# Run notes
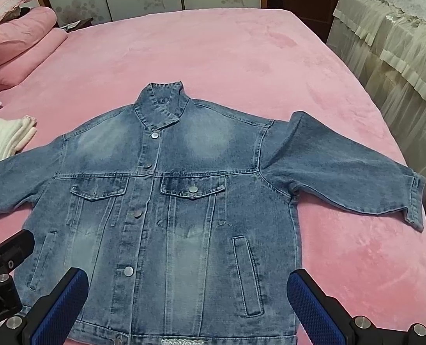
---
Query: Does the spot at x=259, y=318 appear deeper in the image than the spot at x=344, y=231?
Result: No.
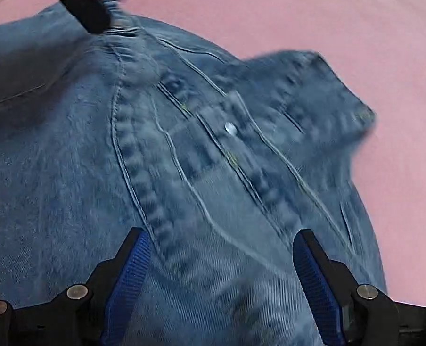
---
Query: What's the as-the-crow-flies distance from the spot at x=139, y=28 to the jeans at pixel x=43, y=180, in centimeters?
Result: 21.7 cm.
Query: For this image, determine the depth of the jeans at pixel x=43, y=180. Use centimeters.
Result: 21.7 cm.
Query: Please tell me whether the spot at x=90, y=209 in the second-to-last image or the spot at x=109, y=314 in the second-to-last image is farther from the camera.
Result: The spot at x=90, y=209 in the second-to-last image.
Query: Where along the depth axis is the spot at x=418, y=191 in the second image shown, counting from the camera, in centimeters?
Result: 30.8 cm.
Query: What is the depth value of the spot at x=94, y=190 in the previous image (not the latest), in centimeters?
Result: 54.6 cm.
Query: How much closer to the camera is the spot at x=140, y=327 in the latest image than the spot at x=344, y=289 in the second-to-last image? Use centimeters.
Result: 19.6 cm.
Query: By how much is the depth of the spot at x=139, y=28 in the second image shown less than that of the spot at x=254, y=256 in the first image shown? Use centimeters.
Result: 11.1 cm.
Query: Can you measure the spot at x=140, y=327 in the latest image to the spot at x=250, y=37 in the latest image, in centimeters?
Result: 36.7 cm.
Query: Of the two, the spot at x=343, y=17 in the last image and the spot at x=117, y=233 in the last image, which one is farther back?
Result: The spot at x=343, y=17 in the last image.
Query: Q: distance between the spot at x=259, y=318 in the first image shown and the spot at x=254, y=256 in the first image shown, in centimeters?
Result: 11.8 cm.
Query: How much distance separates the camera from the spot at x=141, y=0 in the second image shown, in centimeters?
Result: 37.1 cm.
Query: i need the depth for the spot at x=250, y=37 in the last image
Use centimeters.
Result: 36.9 cm.
